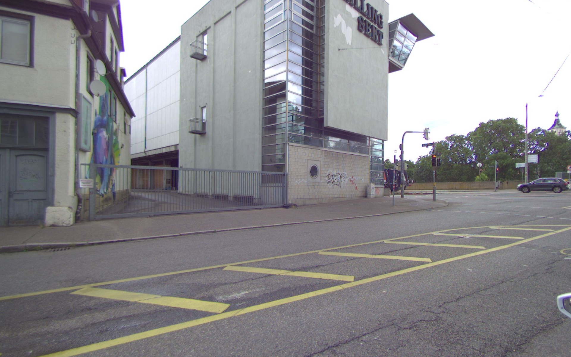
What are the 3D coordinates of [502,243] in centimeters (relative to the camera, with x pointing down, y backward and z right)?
(141, -681, 500)

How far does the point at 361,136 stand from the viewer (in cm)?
2355

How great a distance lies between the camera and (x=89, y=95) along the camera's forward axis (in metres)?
12.3

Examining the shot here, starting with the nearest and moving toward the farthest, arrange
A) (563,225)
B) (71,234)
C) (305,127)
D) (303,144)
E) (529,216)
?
(71,234), (563,225), (529,216), (303,144), (305,127)

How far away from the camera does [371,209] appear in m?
15.0

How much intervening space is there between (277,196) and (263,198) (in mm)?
1440

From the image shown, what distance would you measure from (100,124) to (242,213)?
827cm

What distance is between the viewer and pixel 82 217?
1037 cm

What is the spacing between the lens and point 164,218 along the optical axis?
1097 cm

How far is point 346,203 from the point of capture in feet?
56.9

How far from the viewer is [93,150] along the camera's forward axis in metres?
12.8

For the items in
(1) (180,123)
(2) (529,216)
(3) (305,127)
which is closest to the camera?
(2) (529,216)

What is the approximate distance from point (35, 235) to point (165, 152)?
3146 cm

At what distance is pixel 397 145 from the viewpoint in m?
26.4

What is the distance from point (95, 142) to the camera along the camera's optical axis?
13290mm

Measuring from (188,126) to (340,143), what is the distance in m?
13.6

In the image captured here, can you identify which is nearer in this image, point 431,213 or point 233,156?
point 431,213

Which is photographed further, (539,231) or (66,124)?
(66,124)

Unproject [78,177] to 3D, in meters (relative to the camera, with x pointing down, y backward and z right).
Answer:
(-0.10, -10.20, -7.28)

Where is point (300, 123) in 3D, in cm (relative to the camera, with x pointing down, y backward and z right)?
(-349, -1857, 82)

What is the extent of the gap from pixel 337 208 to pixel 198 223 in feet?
24.9

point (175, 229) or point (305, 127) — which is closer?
point (175, 229)

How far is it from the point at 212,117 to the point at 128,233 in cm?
1623
